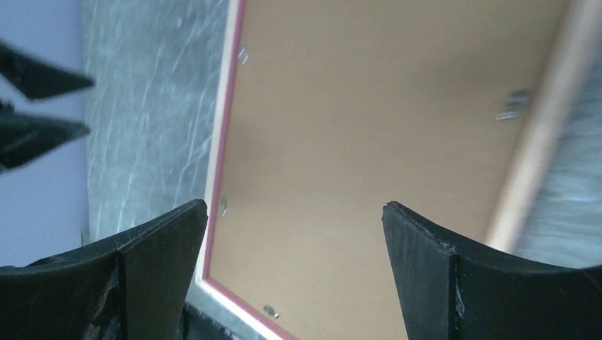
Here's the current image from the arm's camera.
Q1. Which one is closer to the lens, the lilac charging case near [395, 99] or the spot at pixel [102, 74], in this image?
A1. Not in view.

Q2. how far apart the spot at pixel [407, 212] and the spot at pixel [382, 145]
A2. 176 millimetres.

Q3. What is the depth value of the spot at pixel [30, 186]?
A3. 599 millimetres.

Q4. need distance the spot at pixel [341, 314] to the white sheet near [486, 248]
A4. Not in this picture.

Q5. Depth comparison between the brown backing board near [369, 141] and the spot at pixel [446, 38]: which is farther?
A5. The brown backing board near [369, 141].

